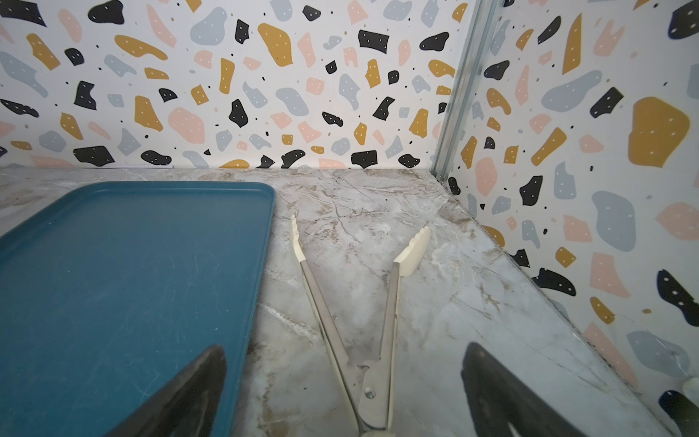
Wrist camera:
Which of pixel column 556, row 339 and pixel column 196, row 243 is at the front, depth-wise? Format: JSON Answer: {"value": "pixel column 556, row 339"}
Which of pixel column 620, row 214 and pixel column 513, row 367 is at the front, depth-wise? Format: JSON Answer: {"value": "pixel column 513, row 367"}
From where this photo was taken, how far away is pixel column 551, row 195 in cm? Format: JSON Answer: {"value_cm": 32.1}
Please report the distance between the lens and pixel column 165, row 38. Use cm. Format: JSON Answer: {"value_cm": 36.7}
Pixel column 572, row 228 — depth in cm? Format: JSON Answer: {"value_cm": 29.7}
